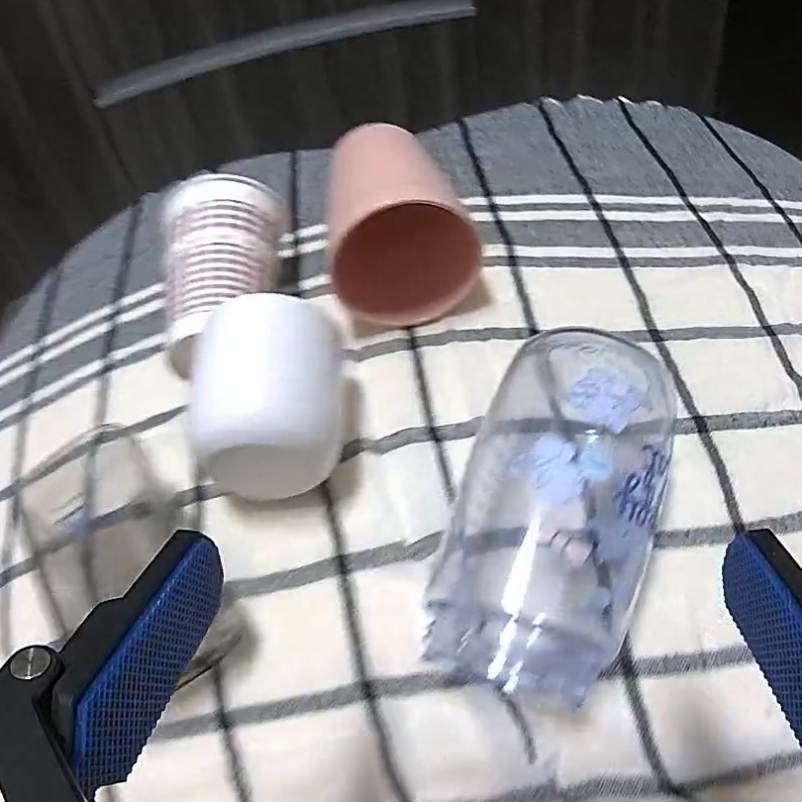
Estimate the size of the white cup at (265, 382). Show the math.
True span ≈ 8.6 cm
Opposite edges: (265, 293), (265, 499)
Span in pixels = 499 - 293 = 206 px
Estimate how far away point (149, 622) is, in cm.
7.7
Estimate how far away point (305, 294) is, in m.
0.337
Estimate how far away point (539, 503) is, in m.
0.178
